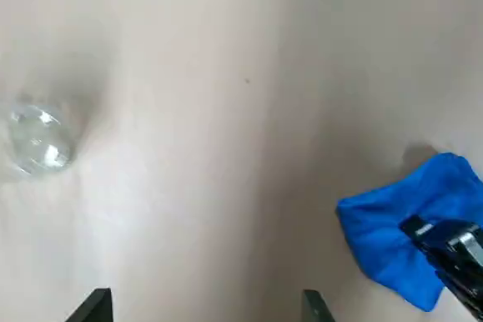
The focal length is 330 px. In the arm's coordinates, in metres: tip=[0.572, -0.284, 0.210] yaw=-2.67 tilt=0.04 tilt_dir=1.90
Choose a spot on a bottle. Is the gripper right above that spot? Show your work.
Bottle: at (10, 143)
Spot straight below the gripper: (222, 204)
Error right in the picture ≈ -0.238 m
Error up in the picture ≈ 0.069 m
Picture right, in the arm's axes = (cos(yaw), sin(yaw)) = (cos(-2.67), sin(-2.67)) = (-0.891, -0.454)
Picture up, in the arm's axes = (-sin(yaw), cos(yaw)) = (0.454, -0.891)
Move = error right × picture right + error up × picture up = -0.238 × (-0.891, -0.454) + 0.069 × (0.454, -0.891) = (0.243, 0.047) m
Target = tip + move = (0.572, -0.284) + (0.243, 0.047) = (0.815, -0.237) m
Distance to move = √(0.243² + 0.047²) = 0.248 m
Lined up (within 0.02 m)? 0.248 ≥ 0.02, so no
